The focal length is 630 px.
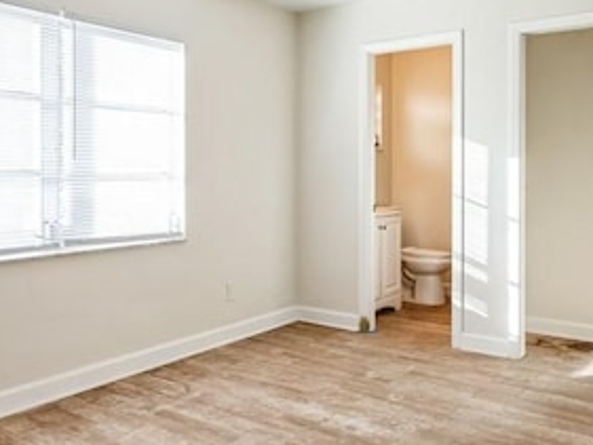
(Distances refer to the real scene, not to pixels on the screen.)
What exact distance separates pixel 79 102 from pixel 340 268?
8.71ft

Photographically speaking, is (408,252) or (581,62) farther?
(408,252)

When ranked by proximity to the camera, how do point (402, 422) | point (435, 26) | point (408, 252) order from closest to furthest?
1. point (402, 422)
2. point (435, 26)
3. point (408, 252)

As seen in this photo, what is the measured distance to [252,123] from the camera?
499 centimetres

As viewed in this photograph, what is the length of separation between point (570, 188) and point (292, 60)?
2.44 meters

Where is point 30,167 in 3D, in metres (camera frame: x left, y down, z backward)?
(1.46, -0.30, -3.29)

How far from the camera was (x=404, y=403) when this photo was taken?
3.63 metres

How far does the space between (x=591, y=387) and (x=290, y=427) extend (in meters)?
1.95

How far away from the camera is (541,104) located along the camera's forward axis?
5.27m

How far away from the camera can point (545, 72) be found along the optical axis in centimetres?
524

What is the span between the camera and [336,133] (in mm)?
5310

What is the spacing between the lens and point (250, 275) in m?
5.04

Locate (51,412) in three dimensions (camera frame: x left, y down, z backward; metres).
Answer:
(1.32, 1.01, -3.29)

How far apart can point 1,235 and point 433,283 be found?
432 centimetres

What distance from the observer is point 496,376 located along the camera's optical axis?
13.8 ft

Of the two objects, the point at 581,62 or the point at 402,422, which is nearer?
the point at 402,422

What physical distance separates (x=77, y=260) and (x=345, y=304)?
2461mm

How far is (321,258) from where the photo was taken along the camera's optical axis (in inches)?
214

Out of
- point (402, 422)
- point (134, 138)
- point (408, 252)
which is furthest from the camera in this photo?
point (408, 252)

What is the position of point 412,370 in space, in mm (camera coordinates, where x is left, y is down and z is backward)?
(-724, 945, -4267)

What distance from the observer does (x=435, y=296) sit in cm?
637

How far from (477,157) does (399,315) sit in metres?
1.80

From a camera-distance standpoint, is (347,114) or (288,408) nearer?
(288,408)
